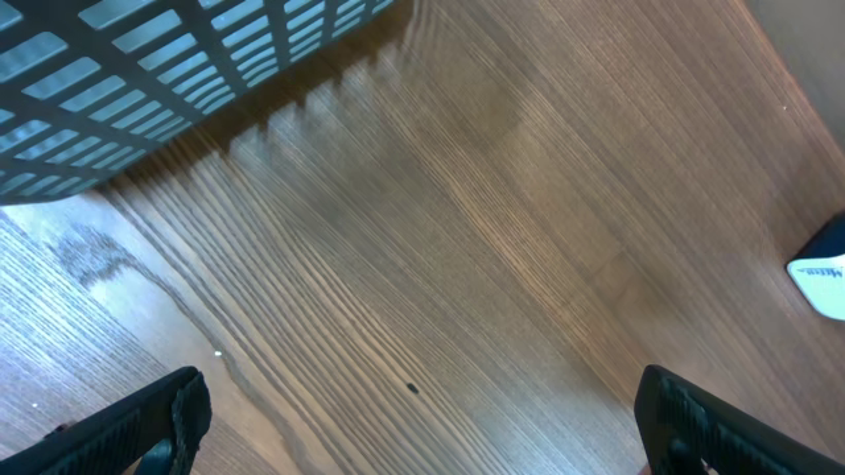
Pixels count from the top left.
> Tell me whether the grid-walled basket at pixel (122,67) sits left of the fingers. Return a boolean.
true
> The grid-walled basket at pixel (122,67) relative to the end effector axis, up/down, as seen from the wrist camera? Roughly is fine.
2 inches up
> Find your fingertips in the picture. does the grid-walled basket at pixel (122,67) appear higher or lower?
higher
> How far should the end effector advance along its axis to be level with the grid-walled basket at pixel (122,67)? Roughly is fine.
5 inches
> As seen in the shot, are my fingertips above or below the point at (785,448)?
above
